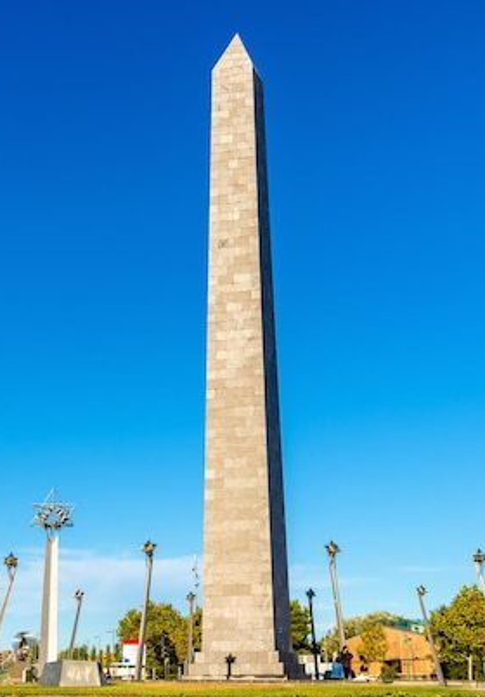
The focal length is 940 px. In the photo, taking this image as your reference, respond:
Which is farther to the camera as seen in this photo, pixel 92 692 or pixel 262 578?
pixel 262 578

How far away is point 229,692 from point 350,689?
464cm

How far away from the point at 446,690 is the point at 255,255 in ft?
59.6

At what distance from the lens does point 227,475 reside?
3779cm

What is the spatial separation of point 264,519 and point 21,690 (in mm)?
11274

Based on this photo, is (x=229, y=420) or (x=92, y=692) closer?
(x=92, y=692)

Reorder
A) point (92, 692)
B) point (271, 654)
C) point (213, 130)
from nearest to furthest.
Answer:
point (92, 692) → point (271, 654) → point (213, 130)

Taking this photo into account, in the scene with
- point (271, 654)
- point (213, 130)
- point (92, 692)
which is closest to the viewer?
point (92, 692)

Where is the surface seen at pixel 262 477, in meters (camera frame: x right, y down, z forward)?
(0.77, 5.05, 37.42)

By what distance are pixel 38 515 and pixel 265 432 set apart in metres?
21.4

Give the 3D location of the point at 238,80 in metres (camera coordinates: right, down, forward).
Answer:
(-0.20, -12.26, 42.25)

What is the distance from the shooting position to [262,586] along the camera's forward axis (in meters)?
36.4

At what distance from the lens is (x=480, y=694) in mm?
28367

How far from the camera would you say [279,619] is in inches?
1461

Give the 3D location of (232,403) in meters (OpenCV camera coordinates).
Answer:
(-0.40, 2.20, 38.43)

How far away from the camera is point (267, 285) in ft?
133

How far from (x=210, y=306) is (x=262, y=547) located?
10112 mm

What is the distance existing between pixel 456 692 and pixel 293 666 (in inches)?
370

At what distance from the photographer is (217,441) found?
126 ft

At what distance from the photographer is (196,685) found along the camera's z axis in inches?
1261

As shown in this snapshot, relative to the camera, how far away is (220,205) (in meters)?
40.9

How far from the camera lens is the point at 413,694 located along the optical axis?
28.2 m

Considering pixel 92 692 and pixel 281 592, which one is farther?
pixel 281 592
